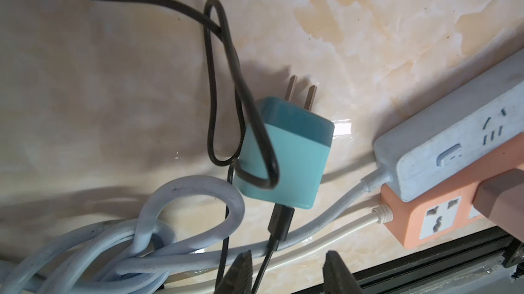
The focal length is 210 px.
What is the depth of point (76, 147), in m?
0.102
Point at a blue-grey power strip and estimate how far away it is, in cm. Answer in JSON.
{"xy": [490, 113], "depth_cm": 13.4}
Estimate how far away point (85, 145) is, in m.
0.103
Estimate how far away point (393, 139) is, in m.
0.143
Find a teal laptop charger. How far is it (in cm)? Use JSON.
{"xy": [284, 156], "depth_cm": 9.7}
